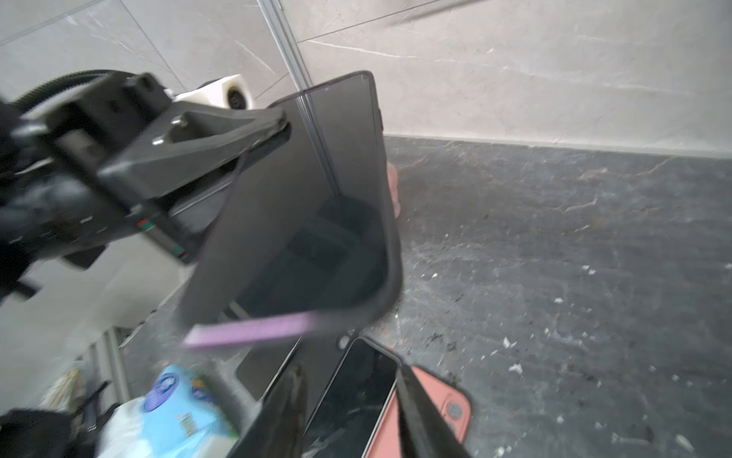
Would moving the gripper 20 centimeters in its pointing direction leave it still before the pink-cased phone? (yes/no) No
Give me the in-plane correction for aiming the gripper at the pink-cased phone. Give it in cm. Digits only. Count right and up as positive. [10, -18]
